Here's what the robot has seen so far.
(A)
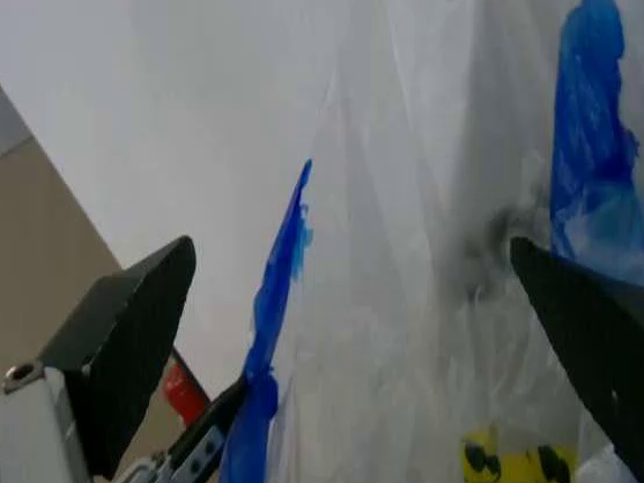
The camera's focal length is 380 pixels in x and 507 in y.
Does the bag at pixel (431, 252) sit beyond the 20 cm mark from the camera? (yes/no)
Yes.
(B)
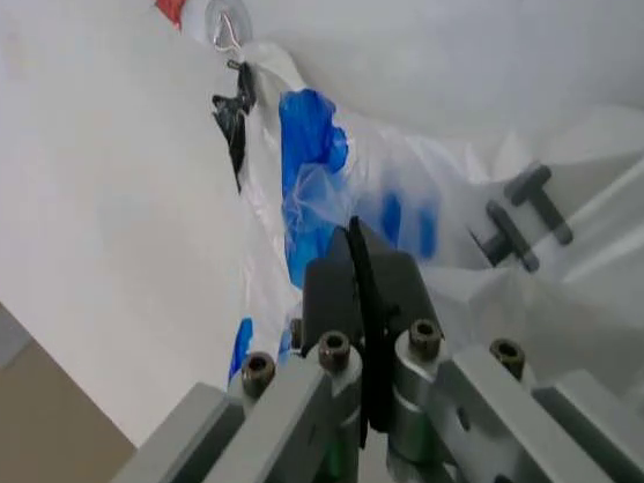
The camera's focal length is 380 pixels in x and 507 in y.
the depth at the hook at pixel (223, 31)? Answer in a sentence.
Along the camera's viewing axis, the hook at pixel (223, 31) is 27.5 cm out.
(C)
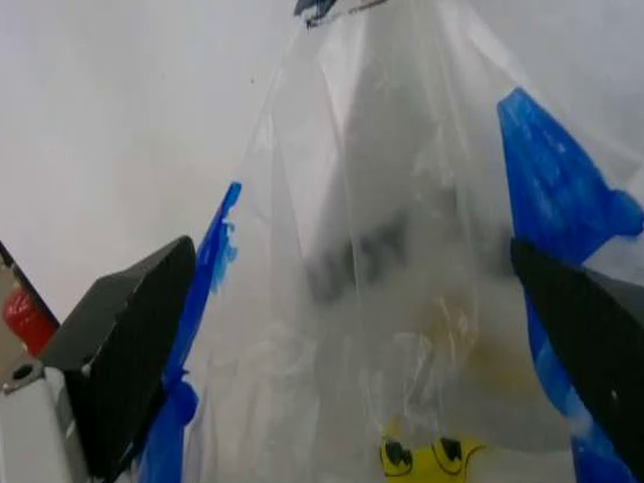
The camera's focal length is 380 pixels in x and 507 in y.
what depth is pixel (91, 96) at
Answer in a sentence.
The distance between the lens and pixel (91, 96) is 37.1 cm.
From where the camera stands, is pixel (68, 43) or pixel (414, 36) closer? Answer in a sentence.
Between pixel (414, 36) and pixel (68, 43), the nearer to the camera turns out to be pixel (414, 36).
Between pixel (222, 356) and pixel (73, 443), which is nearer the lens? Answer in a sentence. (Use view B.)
Between pixel (73, 443) and pixel (222, 356), the one closer to the camera is pixel (222, 356).
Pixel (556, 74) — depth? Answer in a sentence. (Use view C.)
Pixel (556, 74) has a depth from the camera of 20.2 cm.
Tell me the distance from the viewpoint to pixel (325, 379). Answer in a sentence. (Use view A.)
From the lens, pixel (325, 379) is about 46.2 cm away.
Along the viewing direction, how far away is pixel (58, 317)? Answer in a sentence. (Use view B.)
In camera coordinates, pixel (58, 317) has a depth of 66.7 cm.
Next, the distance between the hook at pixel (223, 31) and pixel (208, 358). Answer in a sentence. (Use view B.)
The distance from the hook at pixel (223, 31) to pixel (208, 358) is 33.0 cm.
